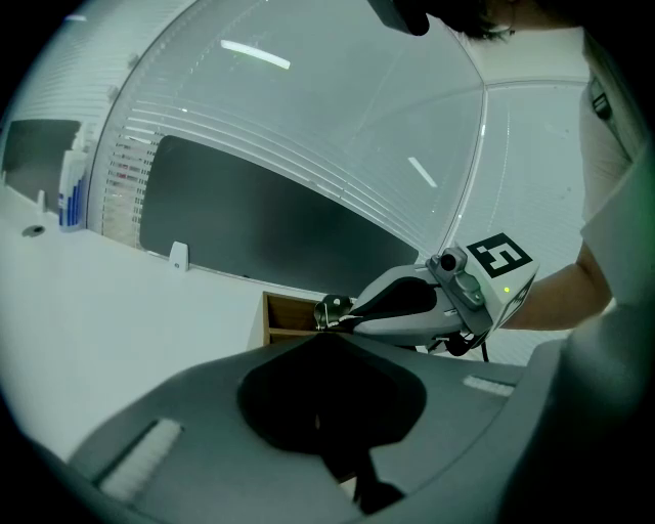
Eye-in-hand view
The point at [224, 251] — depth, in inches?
12.4in.
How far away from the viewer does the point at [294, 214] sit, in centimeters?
34.8cm.
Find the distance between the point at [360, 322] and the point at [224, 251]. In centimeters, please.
32.8cm.
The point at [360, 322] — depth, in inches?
5.4in.
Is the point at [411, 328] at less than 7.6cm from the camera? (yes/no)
No.
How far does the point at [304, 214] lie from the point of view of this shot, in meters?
0.359m.
